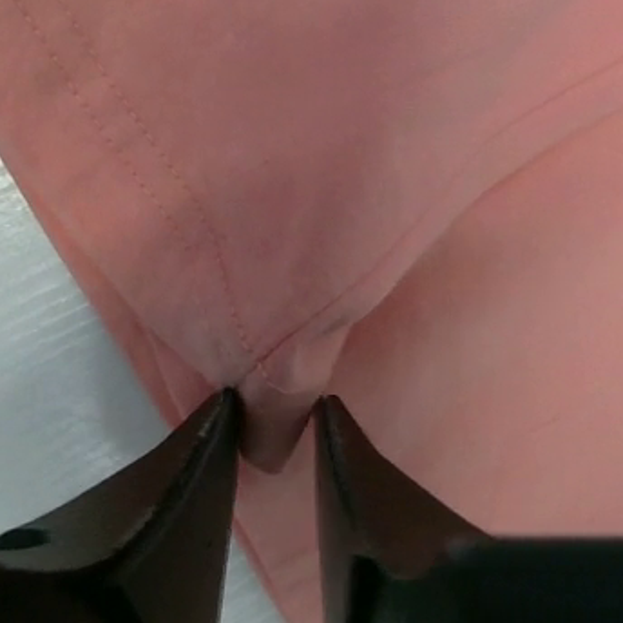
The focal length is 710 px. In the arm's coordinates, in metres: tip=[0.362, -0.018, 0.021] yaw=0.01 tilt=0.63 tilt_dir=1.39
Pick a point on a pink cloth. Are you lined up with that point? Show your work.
Pink cloth: at (504, 165)
Spot straight below the gripper: (269, 390)
Offset right in the picture ≈ 0.052 m
Offset up in the picture ≈ 0.049 m
Picture right, in the arm's axes = (cos(yaw), sin(yaw)) = (cos(0.01), sin(0.01)) = (1.000, 0.010)
Picture up, in the arm's axes = (-sin(yaw), cos(yaw)) = (-0.010, 1.000)
Move = offset right × picture right + offset up × picture up = 0.052 × (1.000, 0.010) + 0.049 × (-0.010, 1.000) = (0.052, 0.050) m
Target = tip + move = (0.362, -0.018) + (0.052, 0.050) = (0.414, 0.032) m
Length of the move = √(0.052² + 0.050²) = 0.072 m
Lined up (within 0.02 m)? 0.072 ≥ 0.02, so no
